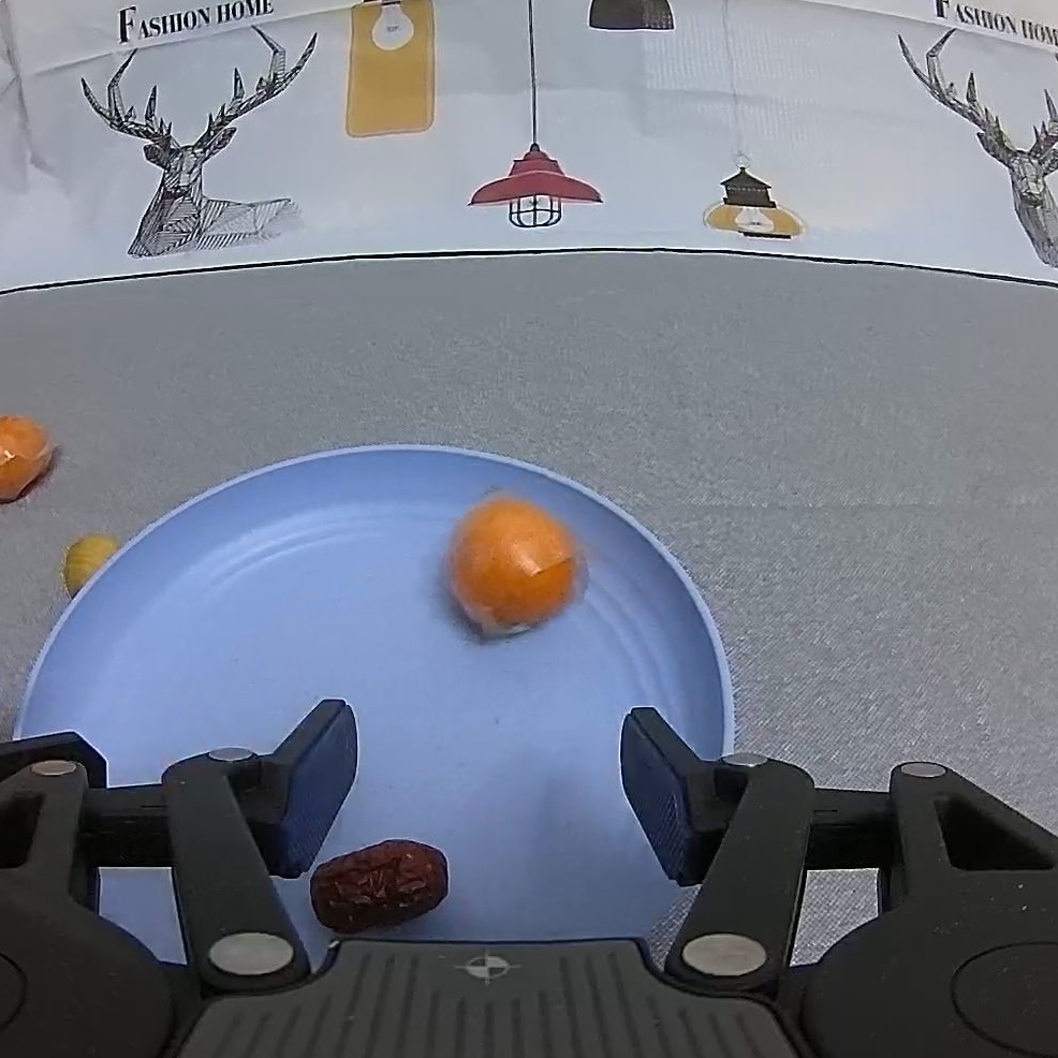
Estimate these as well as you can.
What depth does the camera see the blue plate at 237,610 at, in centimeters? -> about 25.9 centimeters
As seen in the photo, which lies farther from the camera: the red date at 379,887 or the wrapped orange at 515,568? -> the wrapped orange
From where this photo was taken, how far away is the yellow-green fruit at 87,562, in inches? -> about 10.2 inches
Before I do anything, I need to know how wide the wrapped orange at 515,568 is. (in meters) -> about 0.040 meters
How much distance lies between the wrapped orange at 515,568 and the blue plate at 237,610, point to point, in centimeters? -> about 9.8 centimeters
